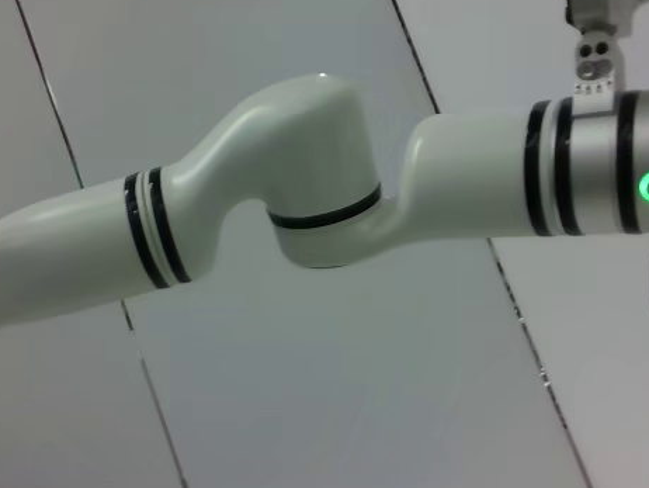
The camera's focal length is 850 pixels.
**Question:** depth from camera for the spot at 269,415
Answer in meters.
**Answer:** ~0.833 meters.

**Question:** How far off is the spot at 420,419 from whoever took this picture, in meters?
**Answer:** ~0.874 meters.

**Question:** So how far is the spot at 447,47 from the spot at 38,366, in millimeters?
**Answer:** ~533 millimeters.

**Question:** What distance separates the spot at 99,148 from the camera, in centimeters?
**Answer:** ~85.6 centimeters.

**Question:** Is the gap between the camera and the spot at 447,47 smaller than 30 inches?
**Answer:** No.

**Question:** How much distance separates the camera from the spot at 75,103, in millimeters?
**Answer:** ~860 millimeters.

